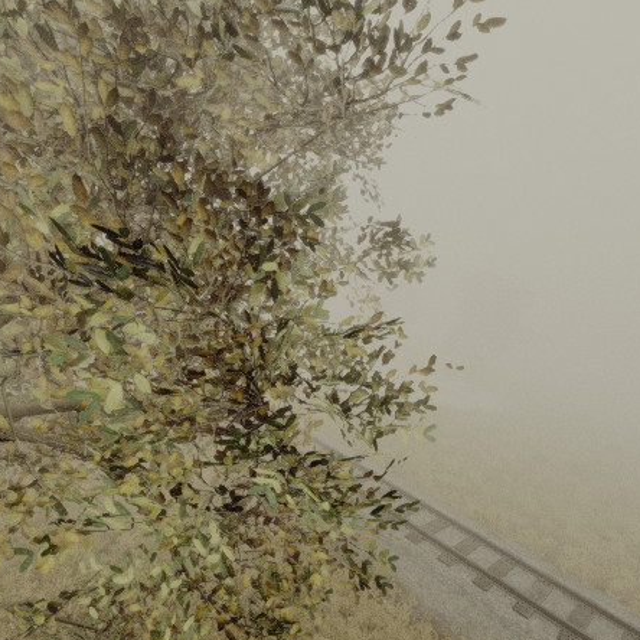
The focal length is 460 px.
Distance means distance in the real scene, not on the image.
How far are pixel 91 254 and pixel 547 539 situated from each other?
1712cm

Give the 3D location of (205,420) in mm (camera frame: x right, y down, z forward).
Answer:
(-641, 562, 2636)

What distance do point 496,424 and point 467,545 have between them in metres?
16.7

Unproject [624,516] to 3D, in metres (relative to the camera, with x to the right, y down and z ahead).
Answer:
(12.69, 8.17, 18.89)

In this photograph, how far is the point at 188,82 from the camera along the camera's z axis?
8.17ft

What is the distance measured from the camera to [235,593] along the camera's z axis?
189 inches

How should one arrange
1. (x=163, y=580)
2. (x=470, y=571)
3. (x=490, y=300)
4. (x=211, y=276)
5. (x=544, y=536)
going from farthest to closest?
(x=490, y=300)
(x=544, y=536)
(x=470, y=571)
(x=163, y=580)
(x=211, y=276)

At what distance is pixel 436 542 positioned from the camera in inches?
488

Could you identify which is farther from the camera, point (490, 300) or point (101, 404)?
point (490, 300)

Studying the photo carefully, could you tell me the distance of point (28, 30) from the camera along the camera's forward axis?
111 inches

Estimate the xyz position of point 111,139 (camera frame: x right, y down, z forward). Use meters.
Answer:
(-1.19, -1.04, 2.68)

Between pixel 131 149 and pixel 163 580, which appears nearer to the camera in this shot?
pixel 131 149

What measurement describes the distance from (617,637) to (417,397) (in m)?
23.5

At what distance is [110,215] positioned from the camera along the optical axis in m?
3.08

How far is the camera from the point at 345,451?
17937 mm

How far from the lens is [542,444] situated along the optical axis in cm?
2742

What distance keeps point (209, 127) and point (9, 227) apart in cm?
180

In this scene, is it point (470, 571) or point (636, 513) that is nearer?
point (470, 571)

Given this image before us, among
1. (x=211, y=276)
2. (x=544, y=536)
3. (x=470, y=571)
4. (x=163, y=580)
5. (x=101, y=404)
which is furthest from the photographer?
(x=544, y=536)

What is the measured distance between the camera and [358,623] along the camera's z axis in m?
9.81
